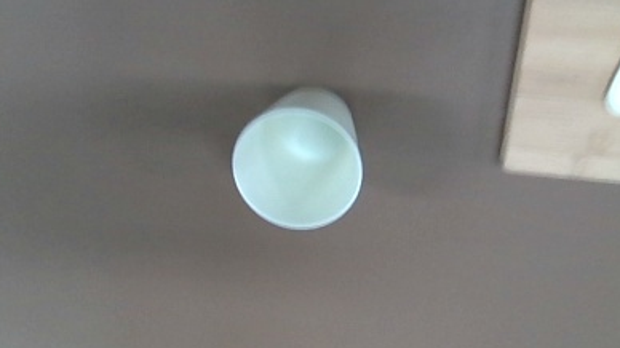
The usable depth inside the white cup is 2.7 inches.
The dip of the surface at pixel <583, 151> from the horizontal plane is 0 degrees.
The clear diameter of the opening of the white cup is 2.7 inches.
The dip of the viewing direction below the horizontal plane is 65 degrees.
